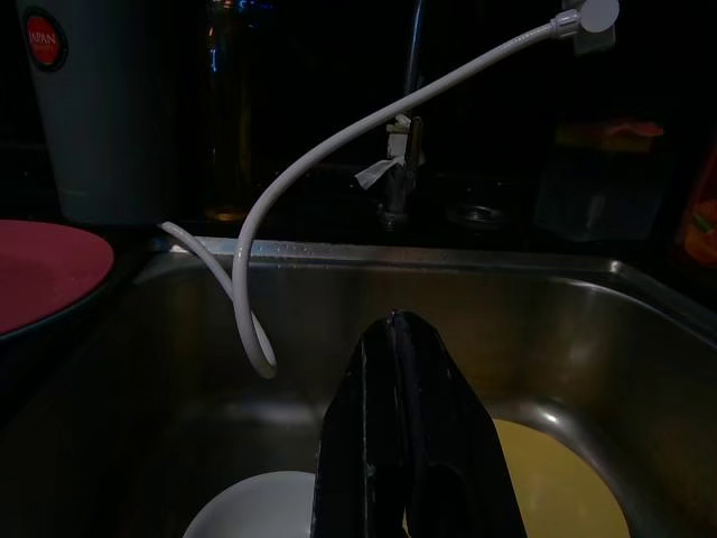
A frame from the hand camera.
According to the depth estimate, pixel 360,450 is 6.8 centimetres from the camera.
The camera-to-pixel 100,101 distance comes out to 39.0 centimetres.
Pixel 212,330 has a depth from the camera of 45.7 centimetres.
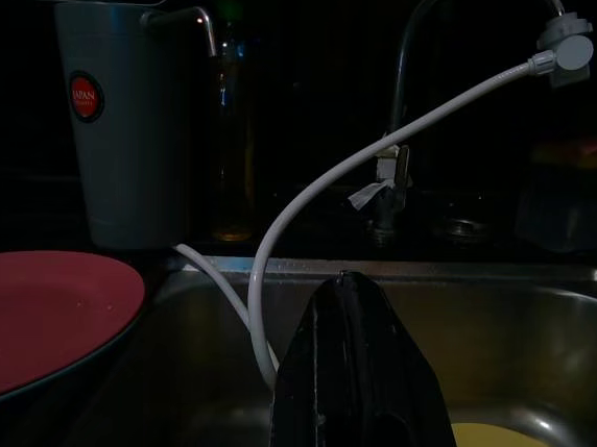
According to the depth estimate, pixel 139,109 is 41.4 centimetres from the camera.
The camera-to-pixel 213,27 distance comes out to 32.2 centimetres.
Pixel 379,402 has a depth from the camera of 6.4 centimetres.
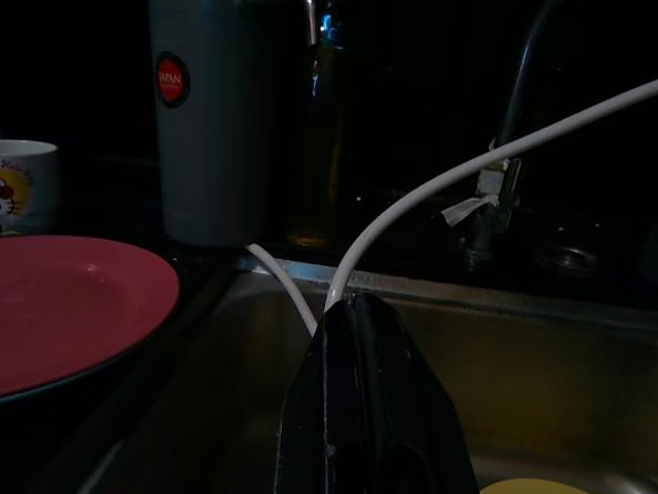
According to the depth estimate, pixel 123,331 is 28.4 centimetres from the camera.
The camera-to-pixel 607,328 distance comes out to 45.0 centimetres.
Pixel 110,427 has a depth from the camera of 24.8 centimetres.
